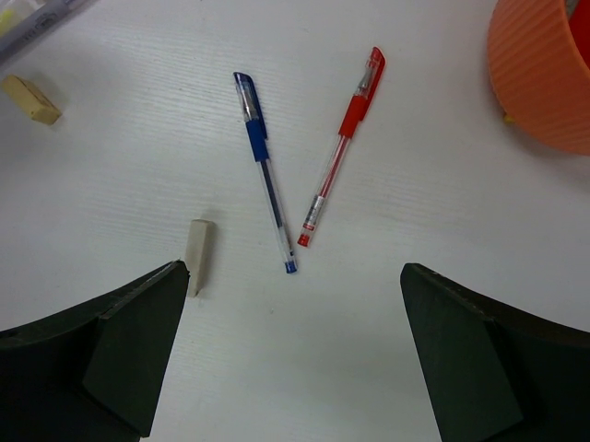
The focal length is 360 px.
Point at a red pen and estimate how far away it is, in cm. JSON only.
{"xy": [361, 100], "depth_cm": 25.5}
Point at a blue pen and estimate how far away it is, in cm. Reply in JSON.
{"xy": [244, 85], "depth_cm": 25.7}
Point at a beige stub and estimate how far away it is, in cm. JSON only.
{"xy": [23, 92], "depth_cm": 24.9}
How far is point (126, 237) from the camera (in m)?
0.27
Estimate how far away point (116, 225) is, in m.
0.27
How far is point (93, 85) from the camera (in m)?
0.27
